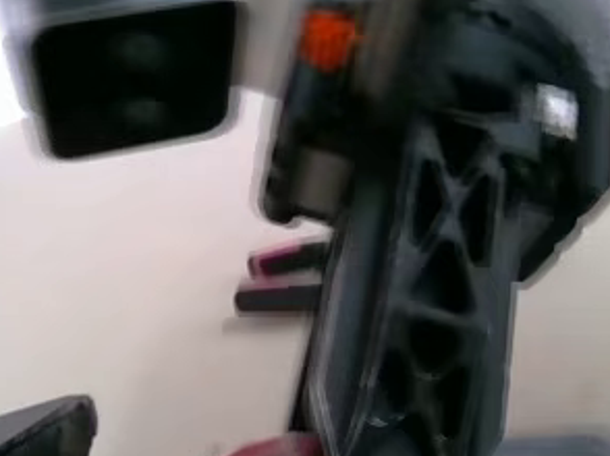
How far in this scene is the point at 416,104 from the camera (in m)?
0.14

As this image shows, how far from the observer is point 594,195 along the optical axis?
147 mm

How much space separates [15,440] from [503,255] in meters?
0.07

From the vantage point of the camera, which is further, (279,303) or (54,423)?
(279,303)

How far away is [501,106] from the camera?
0.14 metres

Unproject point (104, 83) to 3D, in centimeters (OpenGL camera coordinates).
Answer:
(-3.7, 2.6, -15.3)

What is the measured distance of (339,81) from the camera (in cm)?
14.4

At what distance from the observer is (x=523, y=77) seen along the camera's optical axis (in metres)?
0.14

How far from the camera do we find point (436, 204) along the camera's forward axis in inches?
4.89

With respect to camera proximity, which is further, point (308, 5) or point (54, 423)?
point (308, 5)

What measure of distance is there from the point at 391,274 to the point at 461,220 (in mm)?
15

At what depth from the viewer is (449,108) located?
135mm

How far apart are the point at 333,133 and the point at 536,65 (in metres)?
0.04

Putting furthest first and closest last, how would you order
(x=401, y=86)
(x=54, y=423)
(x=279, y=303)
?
(x=279, y=303), (x=401, y=86), (x=54, y=423)

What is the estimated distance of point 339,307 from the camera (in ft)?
0.39

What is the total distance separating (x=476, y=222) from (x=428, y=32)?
33mm

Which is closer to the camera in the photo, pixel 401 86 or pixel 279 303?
pixel 401 86

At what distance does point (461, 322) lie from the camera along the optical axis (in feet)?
0.36

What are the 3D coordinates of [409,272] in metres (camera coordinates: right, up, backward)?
(0.015, -0.006, -0.114)

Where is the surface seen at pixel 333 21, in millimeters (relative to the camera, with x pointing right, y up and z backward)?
(5, 34, -144)

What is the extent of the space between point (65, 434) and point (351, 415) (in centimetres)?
3.7

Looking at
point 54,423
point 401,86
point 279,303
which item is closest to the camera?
point 54,423
